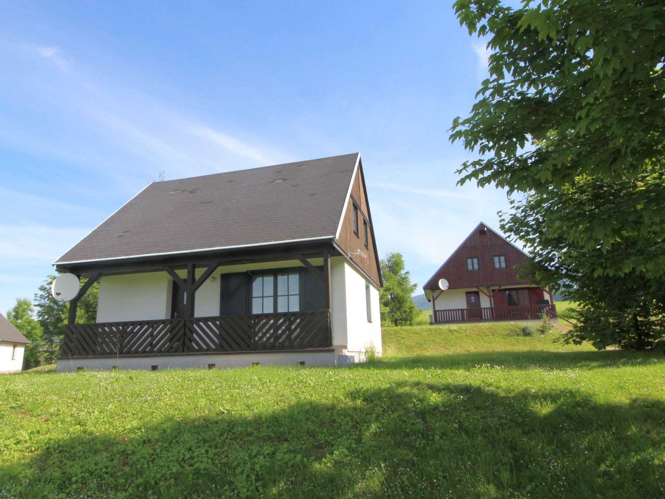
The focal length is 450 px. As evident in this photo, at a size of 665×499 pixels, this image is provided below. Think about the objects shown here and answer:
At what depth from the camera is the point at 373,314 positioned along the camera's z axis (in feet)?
55.7

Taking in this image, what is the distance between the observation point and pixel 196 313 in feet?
44.2

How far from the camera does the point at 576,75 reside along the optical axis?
4.71m

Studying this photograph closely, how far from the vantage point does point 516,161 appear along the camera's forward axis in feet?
17.2

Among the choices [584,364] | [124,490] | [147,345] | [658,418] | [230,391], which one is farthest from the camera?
[147,345]

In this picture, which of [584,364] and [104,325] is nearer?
[584,364]

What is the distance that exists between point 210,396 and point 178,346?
19.6 feet

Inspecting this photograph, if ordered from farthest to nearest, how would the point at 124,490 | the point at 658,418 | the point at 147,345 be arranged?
1. the point at 147,345
2. the point at 658,418
3. the point at 124,490

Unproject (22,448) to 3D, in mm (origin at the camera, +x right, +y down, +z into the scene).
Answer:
(-3628, 2326, 5223)

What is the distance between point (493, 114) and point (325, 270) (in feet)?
22.5

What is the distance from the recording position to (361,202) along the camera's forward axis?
17047 millimetres

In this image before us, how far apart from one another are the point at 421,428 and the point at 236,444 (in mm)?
2094

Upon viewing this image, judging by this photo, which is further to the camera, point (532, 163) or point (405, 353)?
point (405, 353)

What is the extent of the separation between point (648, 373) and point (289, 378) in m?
6.09

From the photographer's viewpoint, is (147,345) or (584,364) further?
(147,345)

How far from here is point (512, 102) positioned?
16.9 feet

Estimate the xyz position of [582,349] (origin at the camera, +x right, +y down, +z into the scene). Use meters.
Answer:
(10.42, 4.17, 18.64)

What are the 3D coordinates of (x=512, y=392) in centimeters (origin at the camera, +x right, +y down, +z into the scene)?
(247, 196, 611)

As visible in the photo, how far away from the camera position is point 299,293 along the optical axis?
1299 centimetres

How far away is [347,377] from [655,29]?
19.6ft

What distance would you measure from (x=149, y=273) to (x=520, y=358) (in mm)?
10946

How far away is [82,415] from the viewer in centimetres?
608

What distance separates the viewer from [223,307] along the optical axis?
13258mm
